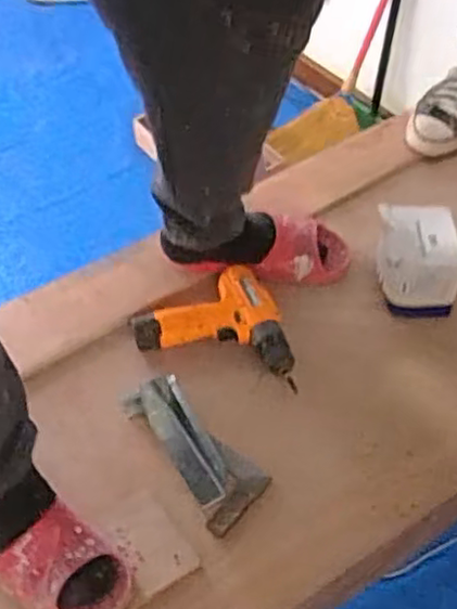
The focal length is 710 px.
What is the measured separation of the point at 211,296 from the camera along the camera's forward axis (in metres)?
1.060

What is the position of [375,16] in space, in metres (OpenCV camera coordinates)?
(0.424, -0.826, 2.188)

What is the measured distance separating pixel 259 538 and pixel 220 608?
0.104 m

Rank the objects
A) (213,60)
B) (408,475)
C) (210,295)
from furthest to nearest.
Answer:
(210,295)
(408,475)
(213,60)

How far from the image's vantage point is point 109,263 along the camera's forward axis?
1117 millimetres

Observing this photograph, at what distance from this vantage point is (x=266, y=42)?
2.407 ft

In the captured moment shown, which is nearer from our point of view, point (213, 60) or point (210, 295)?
point (213, 60)

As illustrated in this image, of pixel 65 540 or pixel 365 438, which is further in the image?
pixel 365 438

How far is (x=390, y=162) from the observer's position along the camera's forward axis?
1260 mm

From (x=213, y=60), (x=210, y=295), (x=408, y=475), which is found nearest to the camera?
(x=213, y=60)

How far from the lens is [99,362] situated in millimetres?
993

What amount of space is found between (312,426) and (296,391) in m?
0.052

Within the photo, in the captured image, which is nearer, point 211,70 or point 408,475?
point 211,70

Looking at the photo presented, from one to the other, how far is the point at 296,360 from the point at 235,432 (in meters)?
0.141

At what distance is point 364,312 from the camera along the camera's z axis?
1068 millimetres

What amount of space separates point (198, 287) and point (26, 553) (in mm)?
466

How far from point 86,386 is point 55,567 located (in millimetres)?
279

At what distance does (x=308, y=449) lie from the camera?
0.927m

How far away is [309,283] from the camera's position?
1.067 meters

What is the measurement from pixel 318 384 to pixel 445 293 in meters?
0.212

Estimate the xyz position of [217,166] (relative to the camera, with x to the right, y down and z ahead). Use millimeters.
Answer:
(-14, -163, 878)

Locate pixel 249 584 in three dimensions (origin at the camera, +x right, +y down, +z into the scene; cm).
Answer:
(2.4, 32.8, 79.2)

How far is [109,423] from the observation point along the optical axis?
0.932m
